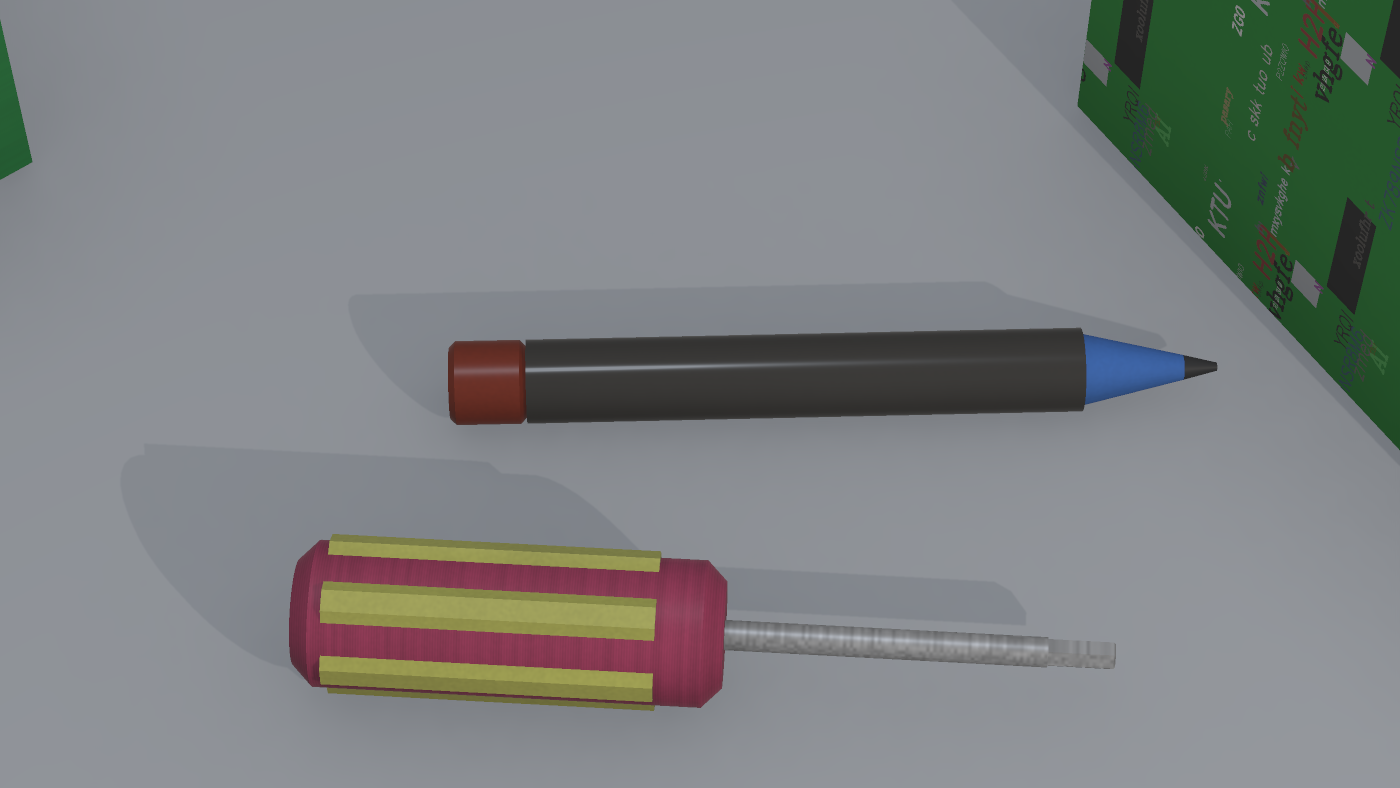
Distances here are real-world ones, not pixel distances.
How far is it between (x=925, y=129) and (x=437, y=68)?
84 millimetres

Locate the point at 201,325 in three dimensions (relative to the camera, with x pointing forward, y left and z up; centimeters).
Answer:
(60.4, 8.1, 1.1)

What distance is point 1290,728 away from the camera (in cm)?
56.1

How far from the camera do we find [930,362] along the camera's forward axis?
0.58 m

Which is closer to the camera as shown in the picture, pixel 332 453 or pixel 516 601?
pixel 516 601

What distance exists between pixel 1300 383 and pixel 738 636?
0.11m

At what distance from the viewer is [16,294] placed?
60.7 centimetres

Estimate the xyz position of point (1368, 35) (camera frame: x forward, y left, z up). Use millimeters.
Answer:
(540, -97, 52)

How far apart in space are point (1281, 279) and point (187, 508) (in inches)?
6.97

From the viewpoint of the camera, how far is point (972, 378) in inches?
23.00

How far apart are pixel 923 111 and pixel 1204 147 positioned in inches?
2.13

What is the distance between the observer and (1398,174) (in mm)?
551

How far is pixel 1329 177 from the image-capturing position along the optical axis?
569 mm

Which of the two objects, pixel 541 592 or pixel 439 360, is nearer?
pixel 541 592

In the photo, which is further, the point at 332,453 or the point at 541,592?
the point at 332,453

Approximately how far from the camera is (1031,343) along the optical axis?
1.922 ft

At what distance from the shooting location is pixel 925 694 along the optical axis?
0.56 metres

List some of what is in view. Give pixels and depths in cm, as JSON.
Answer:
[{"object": "screwdriver", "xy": [568, 626], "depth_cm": 54.5}]
